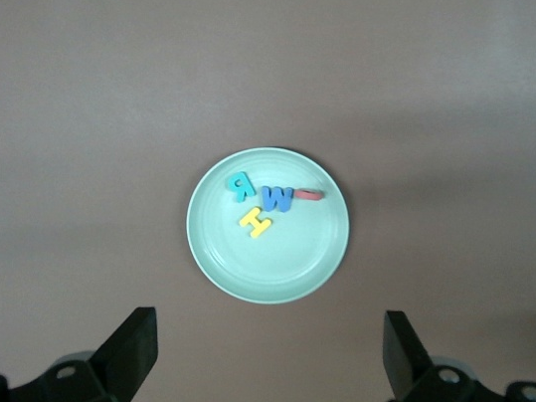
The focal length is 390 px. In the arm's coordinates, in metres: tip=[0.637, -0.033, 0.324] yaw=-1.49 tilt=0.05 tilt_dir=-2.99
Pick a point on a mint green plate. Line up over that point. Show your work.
Mint green plate: at (272, 266)
Where the gripper would land: (286, 197)
Error right in the image ≈ -0.020 m
Error up in the image ≈ -0.091 m
Image right, in the arm's axes = (cos(yaw), sin(yaw)) = (cos(-1.49), sin(-1.49)) = (0.081, -0.997)
Image up, in the arm's axes = (-sin(yaw), cos(yaw)) = (0.997, 0.081)
Move = error right · image right + error up · image up = -0.020 · (0.081, -0.997) + (-0.091) · (0.997, 0.081) = (-0.092, 0.013) m
Goal = tip + move = (0.637, -0.033) + (-0.092, 0.013) = (0.545, -0.020) m
Length of the move = √((-0.092)² + 0.013²) = 0.093 m
Lined up before moving (within 0.02 m)? 0.093 ≥ 0.02, so no
